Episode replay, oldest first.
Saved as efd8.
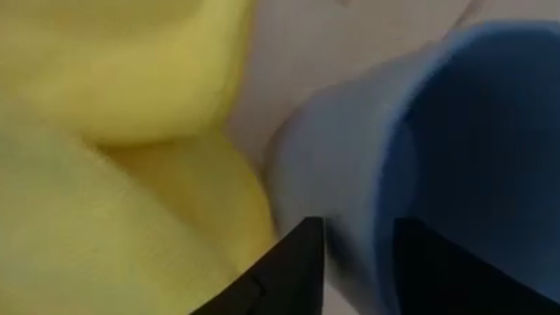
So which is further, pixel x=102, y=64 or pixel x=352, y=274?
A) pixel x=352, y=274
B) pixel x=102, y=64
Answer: B
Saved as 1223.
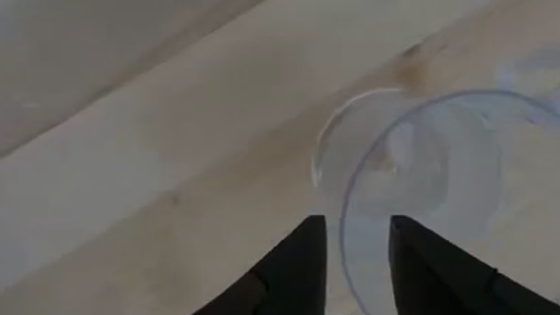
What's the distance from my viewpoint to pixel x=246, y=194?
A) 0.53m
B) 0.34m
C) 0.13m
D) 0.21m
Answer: D
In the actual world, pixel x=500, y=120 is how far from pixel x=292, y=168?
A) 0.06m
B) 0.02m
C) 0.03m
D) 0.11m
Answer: D
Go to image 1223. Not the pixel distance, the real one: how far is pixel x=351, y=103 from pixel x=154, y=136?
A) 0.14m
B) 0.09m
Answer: B
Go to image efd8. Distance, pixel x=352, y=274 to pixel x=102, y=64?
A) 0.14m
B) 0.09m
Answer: B
